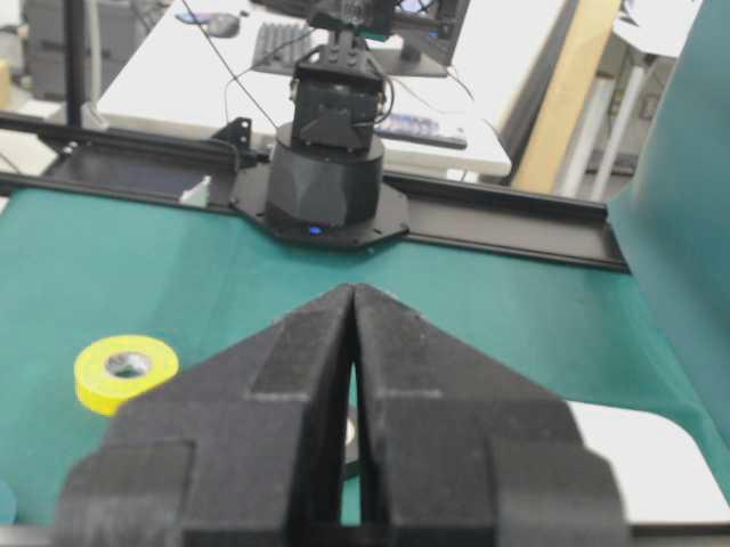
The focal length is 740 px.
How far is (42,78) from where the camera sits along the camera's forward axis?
2.96m

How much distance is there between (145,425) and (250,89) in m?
1.21

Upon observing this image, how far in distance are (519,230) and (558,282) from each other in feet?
0.33

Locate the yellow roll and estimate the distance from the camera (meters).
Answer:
(127, 372), 0.550 meters

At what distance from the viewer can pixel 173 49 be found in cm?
136.8

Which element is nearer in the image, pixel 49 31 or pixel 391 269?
pixel 391 269

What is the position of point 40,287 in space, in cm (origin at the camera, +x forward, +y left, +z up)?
(64.1, 27.8, -0.3)

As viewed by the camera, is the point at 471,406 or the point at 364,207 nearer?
the point at 471,406

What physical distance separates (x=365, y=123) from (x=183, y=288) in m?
0.24

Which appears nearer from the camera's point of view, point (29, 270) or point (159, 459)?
point (159, 459)

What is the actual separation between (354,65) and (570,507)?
0.70 meters

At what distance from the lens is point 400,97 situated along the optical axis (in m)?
1.35

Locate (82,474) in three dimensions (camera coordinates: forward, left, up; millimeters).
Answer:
(79, 30, -20)

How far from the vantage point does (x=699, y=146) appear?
2.119 feet

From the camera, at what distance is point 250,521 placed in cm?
7.7

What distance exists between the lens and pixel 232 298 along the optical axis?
2.215 ft

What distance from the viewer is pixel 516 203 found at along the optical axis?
3.057 ft

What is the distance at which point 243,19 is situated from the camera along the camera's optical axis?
5.140 ft
